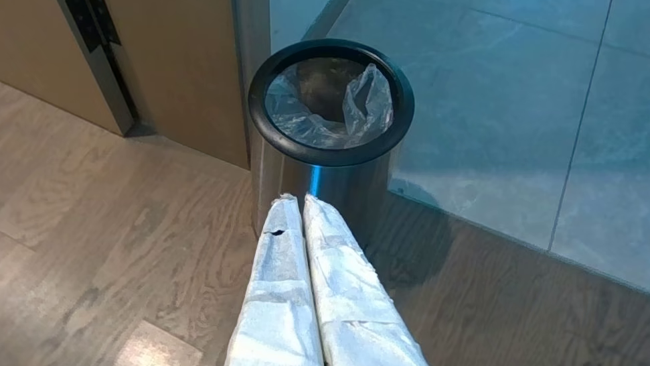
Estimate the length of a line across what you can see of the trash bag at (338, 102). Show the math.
Actual span ≈ 15.6 cm
Endpoints: (266, 108), (390, 99)
Apparent span = √((390 - 266)² + (108 - 99)²) = 124 px
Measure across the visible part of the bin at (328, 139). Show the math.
Actual span ≈ 16.7 cm
Endpoints: (256, 130), (394, 148)
Apparent span = √((394 - 256)² + (148 - 130)²) = 139 px
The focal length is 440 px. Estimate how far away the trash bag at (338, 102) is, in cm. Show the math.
Depth = focal length × actual span / apparent span = 440 × 15.6 / 124 = 55.4 cm
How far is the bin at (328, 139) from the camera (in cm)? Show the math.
Depth = focal length × actual span / apparent span = 440 × 16.7 / 139 = 52.9 cm
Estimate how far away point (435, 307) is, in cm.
74.5
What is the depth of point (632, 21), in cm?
105.4
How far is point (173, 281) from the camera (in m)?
0.78
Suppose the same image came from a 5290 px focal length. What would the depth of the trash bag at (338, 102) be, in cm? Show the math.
Depth = focal length × actual span / apparent span = 5290 × 15.6 / 124 = 665.5 cm
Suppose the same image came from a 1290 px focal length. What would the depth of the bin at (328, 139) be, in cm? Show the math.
Depth = focal length × actual span / apparent span = 1290 × 16.7 / 139 = 155.0 cm
